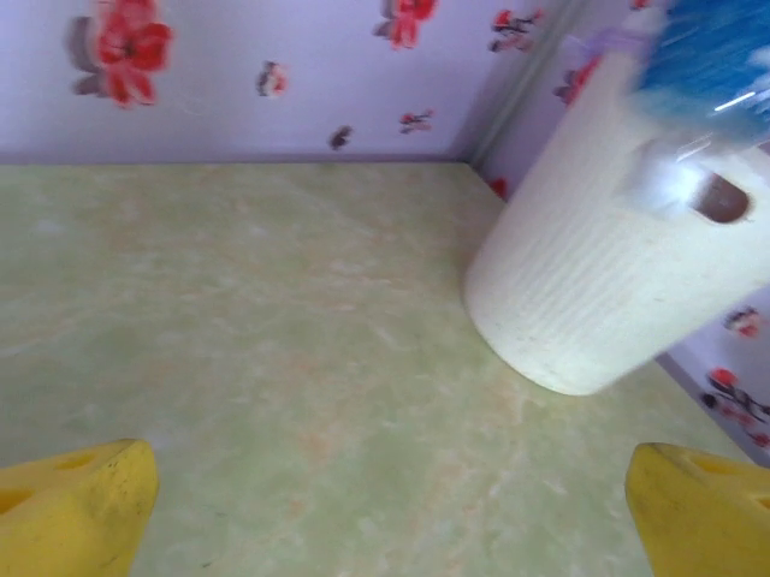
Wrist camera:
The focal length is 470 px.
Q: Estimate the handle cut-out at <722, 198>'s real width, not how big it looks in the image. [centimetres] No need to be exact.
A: About 3 cm
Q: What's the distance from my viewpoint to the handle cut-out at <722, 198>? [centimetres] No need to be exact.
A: About 34 cm
